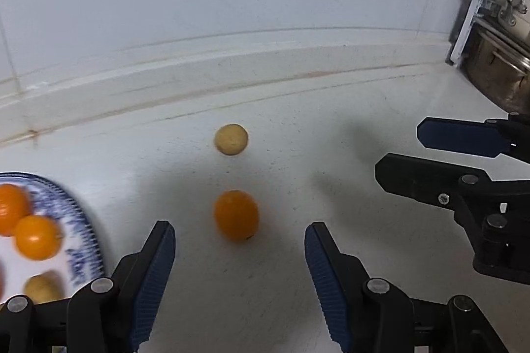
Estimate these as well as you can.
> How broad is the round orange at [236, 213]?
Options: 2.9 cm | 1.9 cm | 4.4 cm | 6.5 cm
2.9 cm
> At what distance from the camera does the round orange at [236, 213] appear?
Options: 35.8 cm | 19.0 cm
19.0 cm
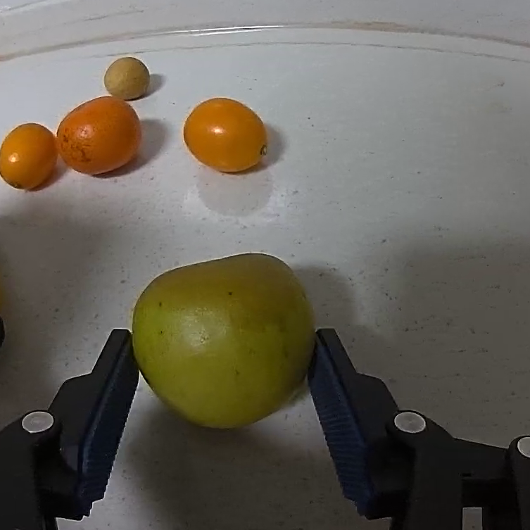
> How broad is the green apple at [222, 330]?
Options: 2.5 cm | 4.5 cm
4.5 cm
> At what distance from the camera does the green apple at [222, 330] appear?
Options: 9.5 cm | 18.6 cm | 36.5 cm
9.5 cm
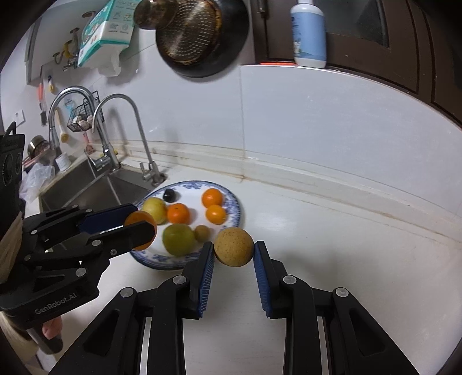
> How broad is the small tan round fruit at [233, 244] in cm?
2.7 cm
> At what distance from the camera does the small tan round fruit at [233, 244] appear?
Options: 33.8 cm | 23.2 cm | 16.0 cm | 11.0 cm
11.0 cm
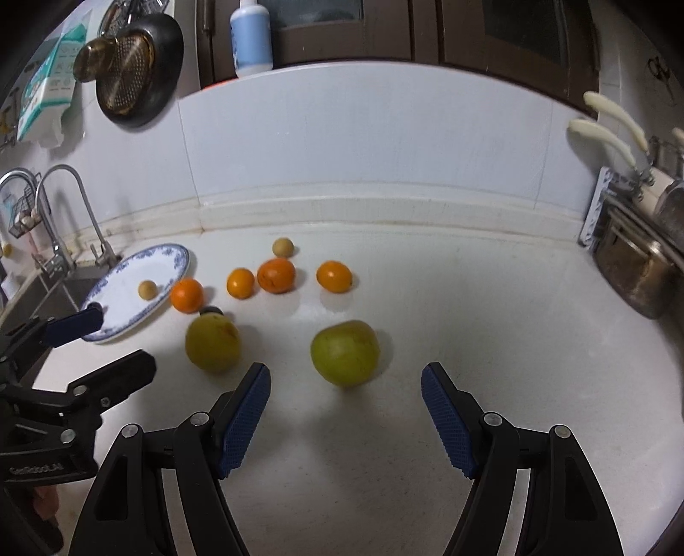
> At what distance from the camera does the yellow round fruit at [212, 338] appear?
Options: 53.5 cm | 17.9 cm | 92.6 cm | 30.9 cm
17.9 cm
